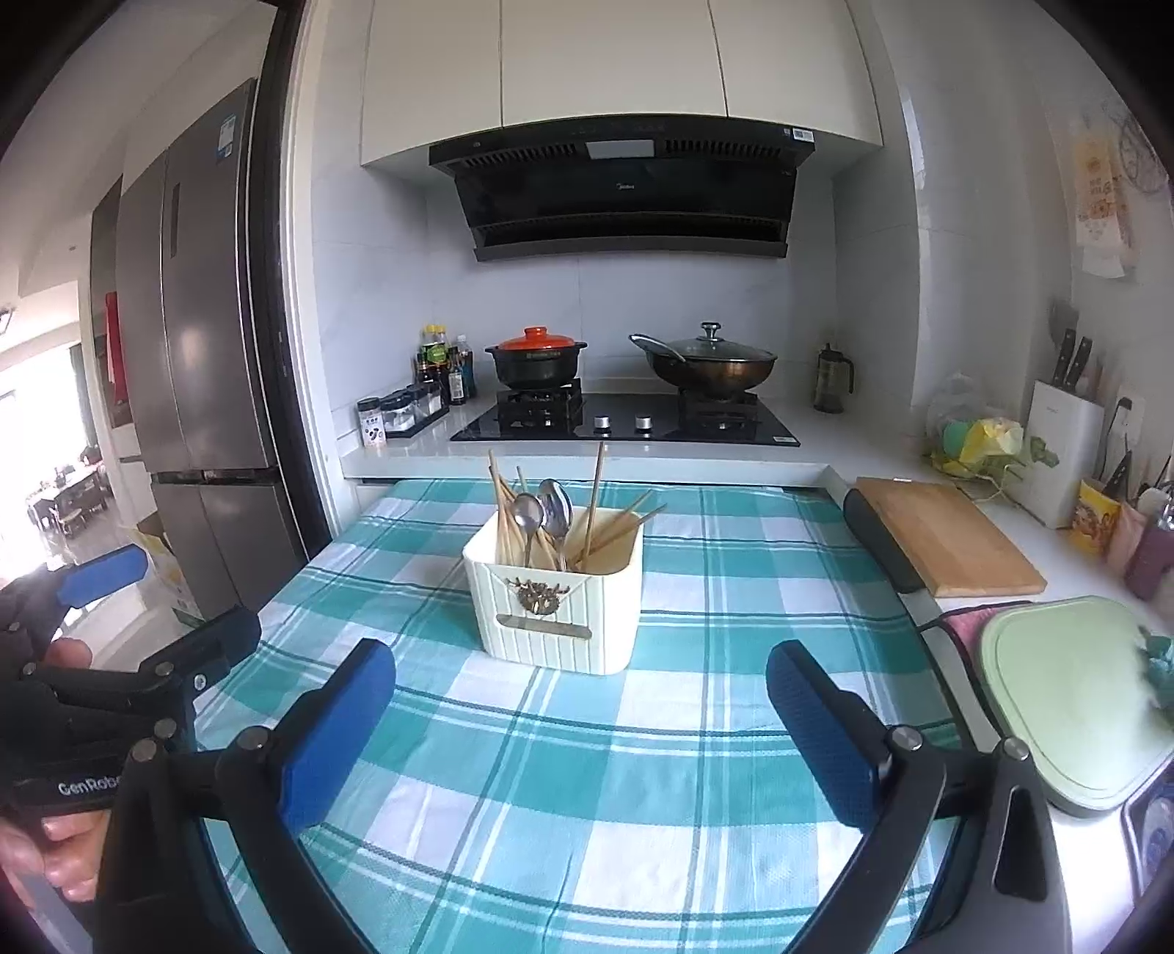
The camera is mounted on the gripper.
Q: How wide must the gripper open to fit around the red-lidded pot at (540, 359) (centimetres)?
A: 20.6
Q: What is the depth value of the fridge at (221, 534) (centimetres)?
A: 106.0
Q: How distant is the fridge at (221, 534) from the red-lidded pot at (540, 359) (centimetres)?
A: 109.0
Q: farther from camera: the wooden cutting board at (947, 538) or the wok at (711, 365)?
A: wok
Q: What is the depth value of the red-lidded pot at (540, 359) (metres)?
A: 1.018
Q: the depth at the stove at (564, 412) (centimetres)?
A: 107.0
